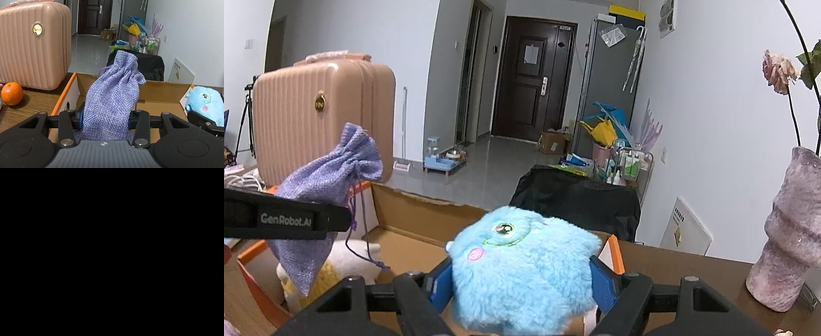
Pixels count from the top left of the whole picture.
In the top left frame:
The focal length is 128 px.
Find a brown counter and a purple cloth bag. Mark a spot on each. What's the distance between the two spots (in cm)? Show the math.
Brown counter: pixel (25, 113), depth ~ 25.2 cm
Purple cloth bag: pixel (111, 96), depth ~ 12.1 cm
Difference across the image ~ 20.9 cm
Depth difference = 25.2 - 12.1 = 13.1 cm
Distance = sqrt(difference across the image**2 + depth difference**2) = sqrt(20.9**2 + 13.1**2) = 24.7 cm
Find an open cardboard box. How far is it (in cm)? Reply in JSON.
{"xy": [160, 91], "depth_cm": 31.9}
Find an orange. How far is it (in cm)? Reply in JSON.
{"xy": [12, 93], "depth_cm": 24.7}
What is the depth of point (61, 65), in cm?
32.0
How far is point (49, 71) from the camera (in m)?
0.291
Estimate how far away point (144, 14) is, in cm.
251.4
